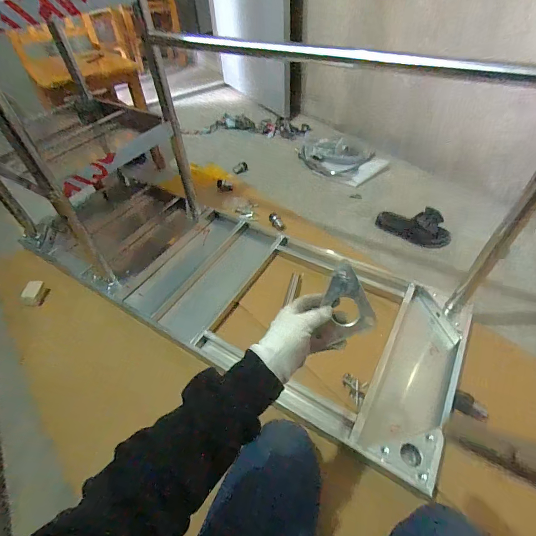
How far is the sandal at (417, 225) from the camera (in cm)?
103.1
